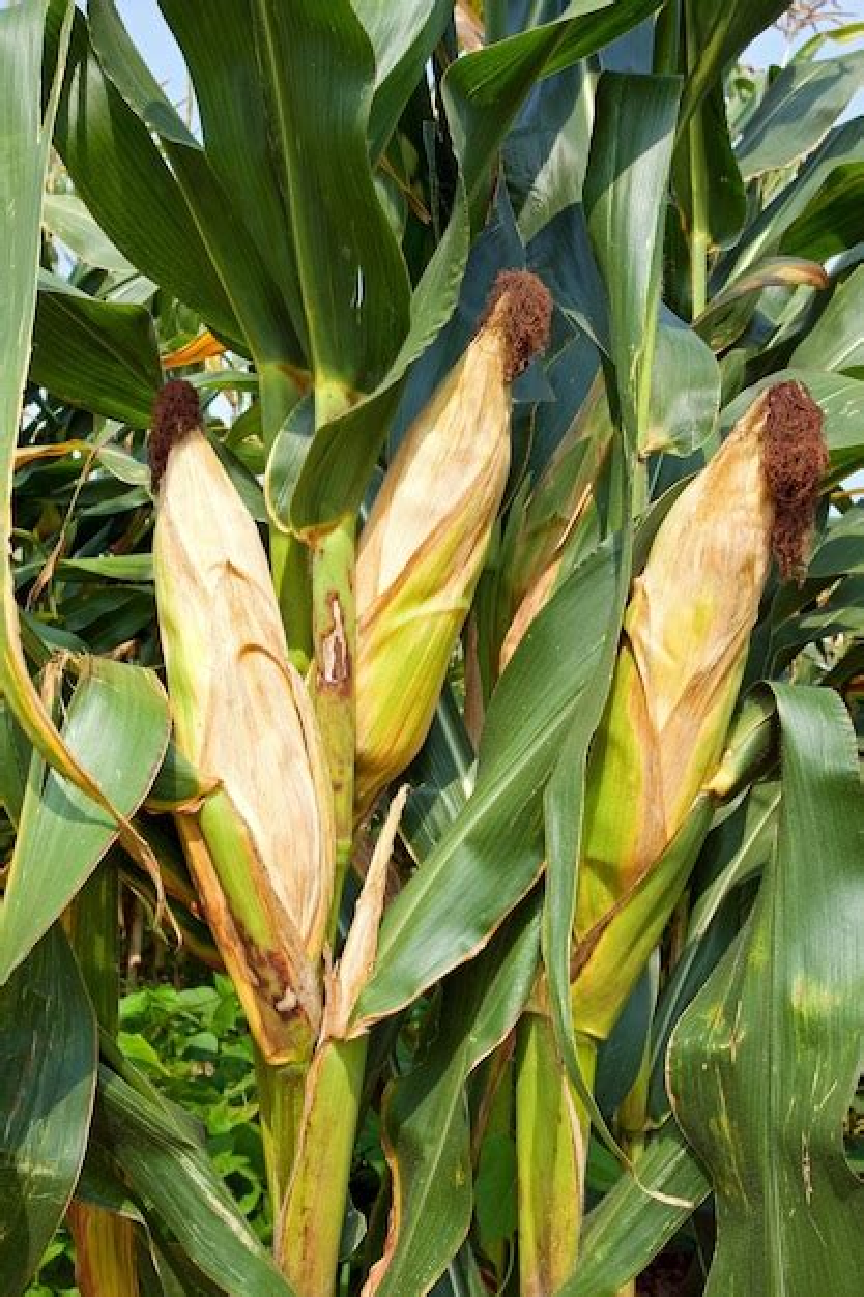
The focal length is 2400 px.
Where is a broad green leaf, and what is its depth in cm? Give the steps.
Location: (500, 794)
Edges: (376, 1018), (612, 550)
Span in pixels = sqrt((612 - 376)^2 + (1018 - 550)^2) = 524 px
True span ≈ 20.7 cm
Distance = focal length * true span / span in pixels = 2400 * 20.7 / 524 = 94.8 cm
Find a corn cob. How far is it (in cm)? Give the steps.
Location: (239, 736)
Edges: (177, 382), (295, 1047)
Span in pixels = sqrt((295 - 177)^2 + (1047 - 382)^2) = 675 px
True span ≈ 26.0 cm
Distance = focal length * true span / span in pixels = 2400 * 26.0 / 675 = 92.4 cm
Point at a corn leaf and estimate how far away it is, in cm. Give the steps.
Location: (446, 1111)
Edges: (392, 1293), (529, 900)
Span in pixels = sqrt((529 - 392)^2 + (1293 - 900)^2) = 416 px
True span ≈ 16.5 cm
Distance = focal length * true span / span in pixels = 2400 * 16.5 / 416 = 95.2 cm
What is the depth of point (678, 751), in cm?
93.2
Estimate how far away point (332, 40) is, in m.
0.883
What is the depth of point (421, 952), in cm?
92.3
